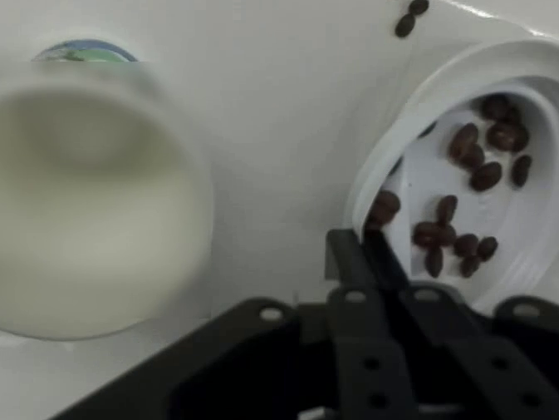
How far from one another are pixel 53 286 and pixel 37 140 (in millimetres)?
89

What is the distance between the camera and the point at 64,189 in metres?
0.26

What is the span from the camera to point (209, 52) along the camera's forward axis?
0.911 feet

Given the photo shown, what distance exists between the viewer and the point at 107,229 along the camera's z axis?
0.24 metres

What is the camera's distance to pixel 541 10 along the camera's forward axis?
0.30 metres

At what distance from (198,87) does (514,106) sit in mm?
147

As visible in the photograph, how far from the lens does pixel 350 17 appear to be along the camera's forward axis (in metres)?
0.28

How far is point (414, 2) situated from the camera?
0.937 ft

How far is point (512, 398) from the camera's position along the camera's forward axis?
0.301ft

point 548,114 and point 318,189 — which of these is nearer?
point 548,114

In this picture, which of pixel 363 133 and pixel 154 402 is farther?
pixel 363 133

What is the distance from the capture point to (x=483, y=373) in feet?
0.32

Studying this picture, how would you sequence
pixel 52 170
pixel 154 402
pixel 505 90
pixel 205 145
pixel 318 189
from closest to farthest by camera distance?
1. pixel 154 402
2. pixel 505 90
3. pixel 52 170
4. pixel 205 145
5. pixel 318 189

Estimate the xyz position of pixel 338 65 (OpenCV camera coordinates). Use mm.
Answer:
(28, -70, 294)

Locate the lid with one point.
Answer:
(491, 210)

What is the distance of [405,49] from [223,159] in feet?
0.34

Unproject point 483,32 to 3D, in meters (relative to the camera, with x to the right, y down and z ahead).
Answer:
(0.100, -0.087, 0.302)

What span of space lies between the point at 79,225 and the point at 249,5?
123mm
